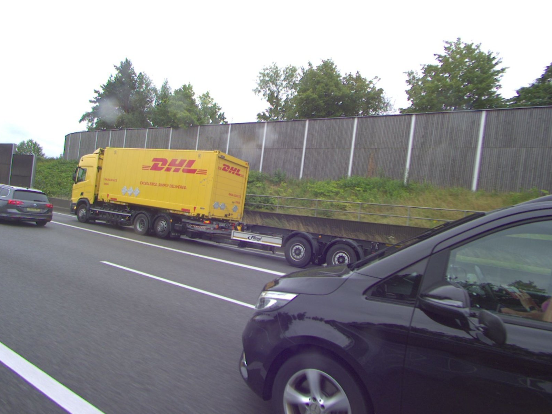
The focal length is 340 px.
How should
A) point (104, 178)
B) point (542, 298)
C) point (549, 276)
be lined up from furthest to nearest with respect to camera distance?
point (104, 178), point (549, 276), point (542, 298)

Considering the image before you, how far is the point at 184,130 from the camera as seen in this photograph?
35069 millimetres

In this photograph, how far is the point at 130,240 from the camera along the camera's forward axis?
42.7 feet

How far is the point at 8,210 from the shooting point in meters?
11.8

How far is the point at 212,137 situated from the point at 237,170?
20.0m

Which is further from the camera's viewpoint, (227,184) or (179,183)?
(179,183)

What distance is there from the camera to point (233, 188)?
13.9 metres

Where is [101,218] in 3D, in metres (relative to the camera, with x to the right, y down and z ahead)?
(-8.99, 0.56, 17.17)

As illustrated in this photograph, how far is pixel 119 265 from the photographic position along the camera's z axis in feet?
25.4

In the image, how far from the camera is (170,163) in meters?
15.3

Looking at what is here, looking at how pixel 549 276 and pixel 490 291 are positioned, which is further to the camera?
pixel 490 291

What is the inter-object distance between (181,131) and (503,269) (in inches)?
1405

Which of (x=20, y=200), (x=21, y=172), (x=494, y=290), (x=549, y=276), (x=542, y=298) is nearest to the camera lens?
(x=542, y=298)

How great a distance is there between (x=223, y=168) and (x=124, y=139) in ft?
103

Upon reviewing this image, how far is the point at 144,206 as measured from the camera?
17064 millimetres

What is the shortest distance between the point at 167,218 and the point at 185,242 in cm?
131

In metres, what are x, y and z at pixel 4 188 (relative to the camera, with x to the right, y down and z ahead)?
(-25.04, -1.60, 30.40)

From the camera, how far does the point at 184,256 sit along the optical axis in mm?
10850

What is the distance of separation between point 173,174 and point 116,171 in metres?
3.99

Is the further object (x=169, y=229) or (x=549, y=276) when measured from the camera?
(x=169, y=229)

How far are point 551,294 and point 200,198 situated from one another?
43.8ft

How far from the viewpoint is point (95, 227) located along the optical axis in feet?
54.2

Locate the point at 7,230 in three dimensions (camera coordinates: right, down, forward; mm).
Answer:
(-8851, 751, 10826)
